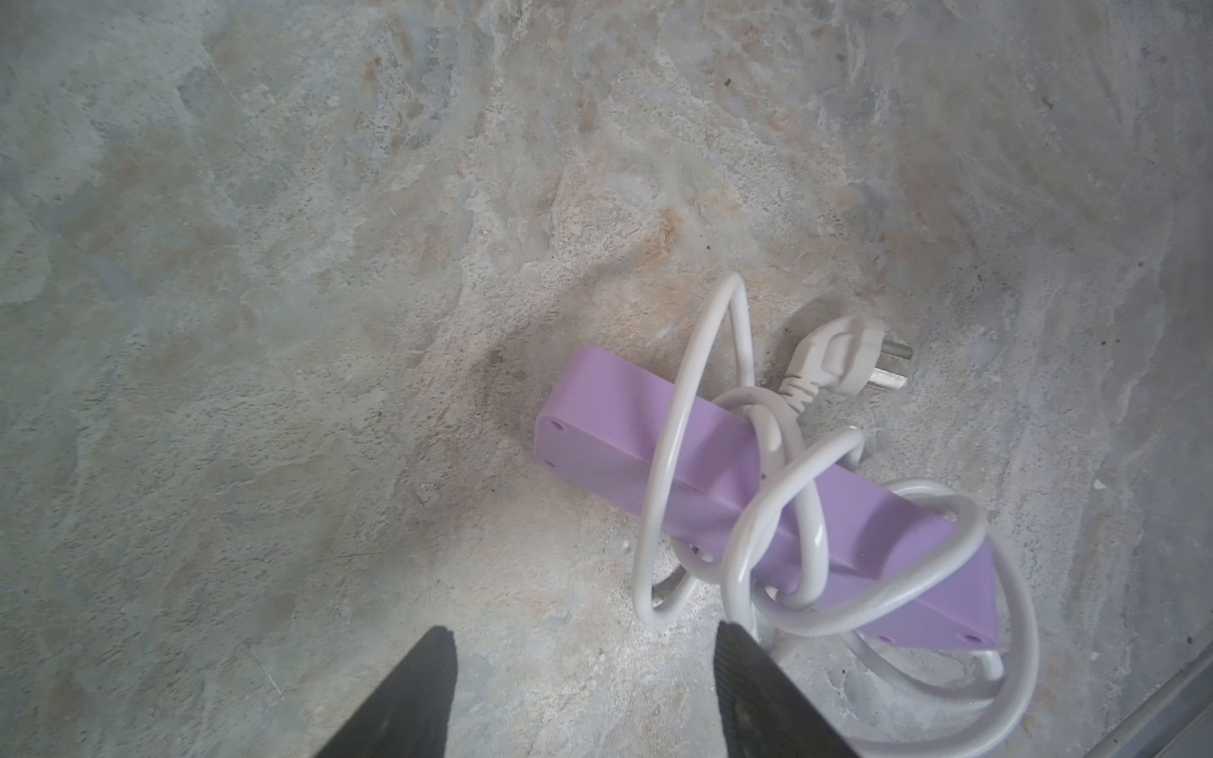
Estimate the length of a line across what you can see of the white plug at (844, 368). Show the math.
Physical span: about 3.5 cm
Edges: (833, 321), (851, 395)
Span in pixels = sqrt((851 - 833)^2 + (395 - 321)^2) = 76 px
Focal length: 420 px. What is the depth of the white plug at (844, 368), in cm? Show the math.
Distance = focal length * physical span / span in pixels = 420 * 3.5 / 76 = 19.3 cm
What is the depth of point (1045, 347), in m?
0.230
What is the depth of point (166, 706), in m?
0.158
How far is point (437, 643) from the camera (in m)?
0.087
